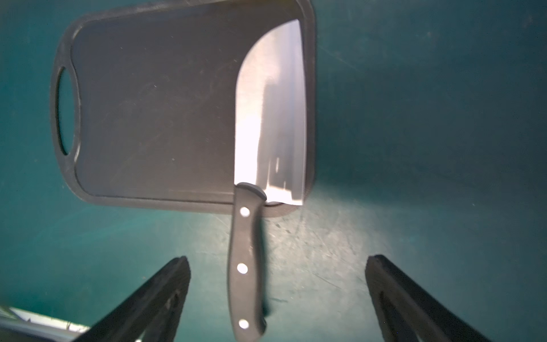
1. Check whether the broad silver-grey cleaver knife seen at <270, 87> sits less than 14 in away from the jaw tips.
yes
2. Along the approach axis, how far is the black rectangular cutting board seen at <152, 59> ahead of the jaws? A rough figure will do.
0.17 m
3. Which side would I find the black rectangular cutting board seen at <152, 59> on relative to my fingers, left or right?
left
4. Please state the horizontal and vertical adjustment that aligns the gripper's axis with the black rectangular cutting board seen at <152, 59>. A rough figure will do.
left 0.14 m / up 0.09 m
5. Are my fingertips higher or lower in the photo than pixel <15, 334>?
higher
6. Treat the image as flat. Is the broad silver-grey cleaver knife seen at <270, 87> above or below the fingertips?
above
